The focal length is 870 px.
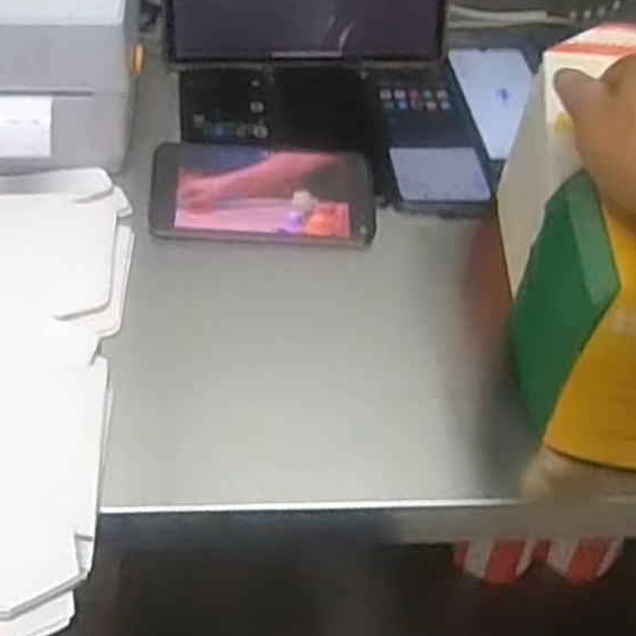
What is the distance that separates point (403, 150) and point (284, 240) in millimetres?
140

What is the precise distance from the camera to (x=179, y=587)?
119.6cm

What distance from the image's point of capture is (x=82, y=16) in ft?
1.778

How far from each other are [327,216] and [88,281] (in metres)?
0.180

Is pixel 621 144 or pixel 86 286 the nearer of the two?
pixel 621 144

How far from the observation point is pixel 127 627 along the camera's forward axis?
1.143 m

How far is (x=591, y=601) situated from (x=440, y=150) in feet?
2.291

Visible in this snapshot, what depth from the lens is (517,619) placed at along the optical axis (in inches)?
46.73

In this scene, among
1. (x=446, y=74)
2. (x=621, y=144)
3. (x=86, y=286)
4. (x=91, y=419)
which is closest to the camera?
(x=621, y=144)

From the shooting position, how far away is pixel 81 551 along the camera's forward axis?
46.1 centimetres

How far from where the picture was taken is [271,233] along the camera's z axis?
2.044 feet

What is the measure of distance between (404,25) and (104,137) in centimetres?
30.3

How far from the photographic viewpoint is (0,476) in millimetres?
520

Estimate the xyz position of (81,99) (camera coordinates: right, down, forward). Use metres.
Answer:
(-0.162, -0.150, 0.575)

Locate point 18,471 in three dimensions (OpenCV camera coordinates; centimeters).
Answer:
(-17.6, 8.8, 52.2)

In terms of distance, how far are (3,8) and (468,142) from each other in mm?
374

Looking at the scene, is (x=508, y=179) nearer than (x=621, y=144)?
No

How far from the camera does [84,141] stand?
0.598m

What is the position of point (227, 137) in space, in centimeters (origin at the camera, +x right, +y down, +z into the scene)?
(-7.3, -14.6, 68.8)

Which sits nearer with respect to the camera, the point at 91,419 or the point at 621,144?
the point at 621,144

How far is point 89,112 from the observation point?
58.3 centimetres

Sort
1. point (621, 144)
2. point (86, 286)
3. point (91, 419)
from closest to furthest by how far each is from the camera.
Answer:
point (621, 144), point (91, 419), point (86, 286)

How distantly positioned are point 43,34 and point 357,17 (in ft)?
1.020
